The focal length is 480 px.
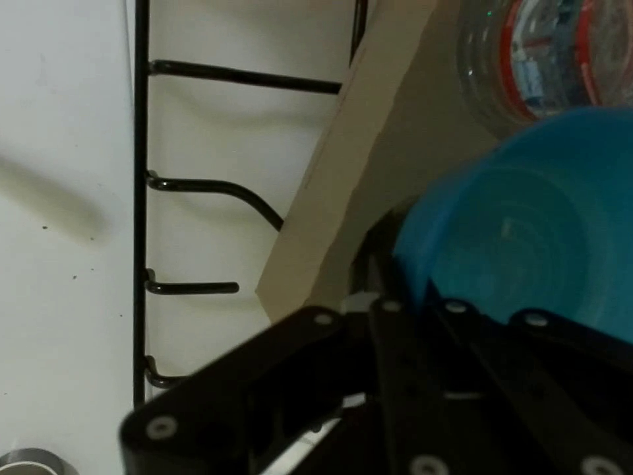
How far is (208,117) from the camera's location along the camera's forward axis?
11.48 inches

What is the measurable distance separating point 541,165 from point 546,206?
0.019 m

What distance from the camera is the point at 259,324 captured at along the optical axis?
338 millimetres

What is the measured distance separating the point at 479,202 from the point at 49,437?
29.7 cm

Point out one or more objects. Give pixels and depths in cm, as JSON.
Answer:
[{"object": "bowl", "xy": [570, 225], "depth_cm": 20.2}]

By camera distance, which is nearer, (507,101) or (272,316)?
(507,101)

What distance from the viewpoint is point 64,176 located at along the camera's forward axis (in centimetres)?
27.3

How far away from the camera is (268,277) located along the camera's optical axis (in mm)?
269

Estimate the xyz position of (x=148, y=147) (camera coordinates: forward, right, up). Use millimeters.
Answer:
(284, -99, 53)

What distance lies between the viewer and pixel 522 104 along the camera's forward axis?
185 mm

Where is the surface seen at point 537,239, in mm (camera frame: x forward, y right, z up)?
(204, 92, -1)

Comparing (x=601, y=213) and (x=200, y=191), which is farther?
(x=200, y=191)

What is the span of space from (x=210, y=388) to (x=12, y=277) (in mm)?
240

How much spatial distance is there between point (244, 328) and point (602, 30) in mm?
261

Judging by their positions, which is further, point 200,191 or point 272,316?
point 200,191

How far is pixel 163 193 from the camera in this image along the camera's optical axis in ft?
0.965

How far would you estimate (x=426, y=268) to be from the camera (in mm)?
141

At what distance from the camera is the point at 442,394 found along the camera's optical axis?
9.0 cm
